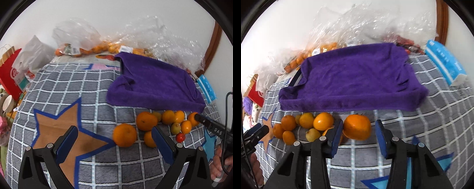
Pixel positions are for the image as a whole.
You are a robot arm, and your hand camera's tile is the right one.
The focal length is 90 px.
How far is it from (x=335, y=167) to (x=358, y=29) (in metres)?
0.37

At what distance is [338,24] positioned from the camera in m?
0.26

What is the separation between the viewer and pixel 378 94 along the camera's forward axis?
136 millimetres

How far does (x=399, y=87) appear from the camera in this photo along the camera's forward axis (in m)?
0.17

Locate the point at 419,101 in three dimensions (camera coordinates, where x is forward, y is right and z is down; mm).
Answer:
(137, 110, 4)

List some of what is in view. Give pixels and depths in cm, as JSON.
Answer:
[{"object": "purple towel", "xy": [351, 78], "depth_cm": 21.2}]

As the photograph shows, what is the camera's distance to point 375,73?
206 millimetres

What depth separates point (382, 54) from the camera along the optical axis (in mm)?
240

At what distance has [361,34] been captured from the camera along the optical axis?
0.824 feet

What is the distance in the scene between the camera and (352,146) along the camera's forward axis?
0.428 feet

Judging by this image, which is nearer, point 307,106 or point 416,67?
point 307,106

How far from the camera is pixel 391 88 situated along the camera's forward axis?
173 mm

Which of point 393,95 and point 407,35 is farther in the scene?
point 407,35

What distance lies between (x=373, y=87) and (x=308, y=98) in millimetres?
135

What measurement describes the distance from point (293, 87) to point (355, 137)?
0.23 meters

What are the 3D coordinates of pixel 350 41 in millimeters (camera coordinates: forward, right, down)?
(275, -33, -209)

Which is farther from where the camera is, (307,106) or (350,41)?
(350,41)

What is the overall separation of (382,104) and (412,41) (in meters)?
0.31
